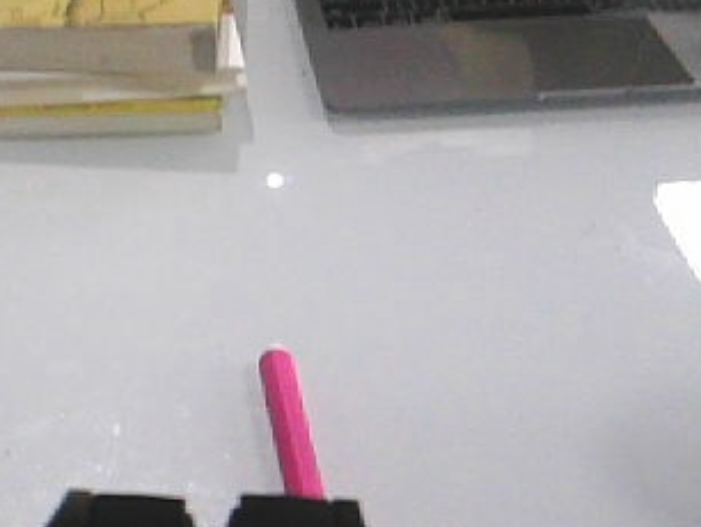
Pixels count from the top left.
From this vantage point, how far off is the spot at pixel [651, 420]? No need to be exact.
0.51m
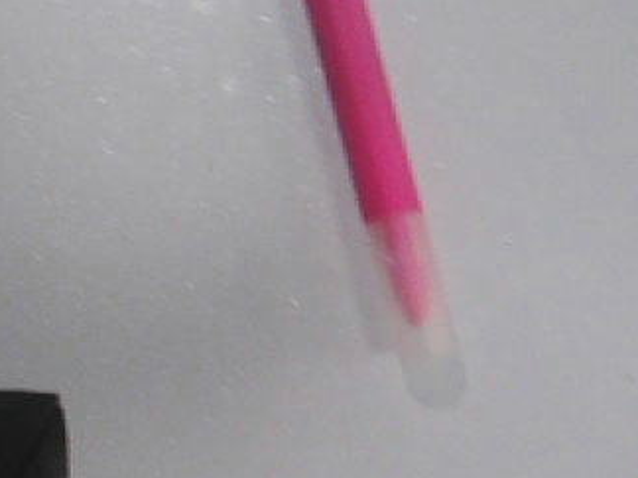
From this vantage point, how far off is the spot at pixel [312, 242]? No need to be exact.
0.25m
